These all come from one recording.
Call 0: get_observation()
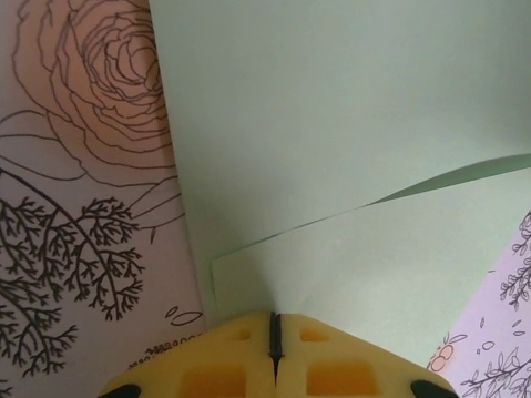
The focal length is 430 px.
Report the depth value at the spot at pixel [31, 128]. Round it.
7 centimetres
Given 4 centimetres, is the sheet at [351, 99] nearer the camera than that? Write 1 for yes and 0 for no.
0
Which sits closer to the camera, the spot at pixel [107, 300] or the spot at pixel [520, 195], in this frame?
the spot at pixel [107, 300]
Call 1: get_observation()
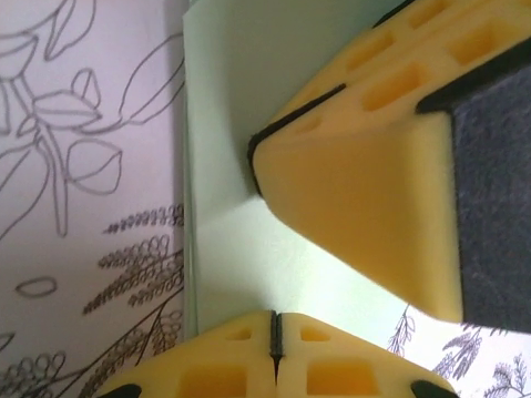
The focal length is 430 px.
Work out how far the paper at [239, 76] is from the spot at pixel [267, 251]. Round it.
4 centimetres
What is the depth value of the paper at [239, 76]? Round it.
8 centimetres
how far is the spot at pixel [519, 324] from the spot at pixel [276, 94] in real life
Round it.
6 centimetres
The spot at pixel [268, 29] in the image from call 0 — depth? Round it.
8 centimetres
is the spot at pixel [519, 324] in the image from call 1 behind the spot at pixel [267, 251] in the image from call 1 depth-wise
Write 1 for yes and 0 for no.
0
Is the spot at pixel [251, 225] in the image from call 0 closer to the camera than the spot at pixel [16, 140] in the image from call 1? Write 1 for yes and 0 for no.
0
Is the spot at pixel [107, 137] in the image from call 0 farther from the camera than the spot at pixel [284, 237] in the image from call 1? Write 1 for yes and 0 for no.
0
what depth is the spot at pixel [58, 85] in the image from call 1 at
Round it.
6 centimetres
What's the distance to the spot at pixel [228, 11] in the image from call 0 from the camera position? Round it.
8 centimetres
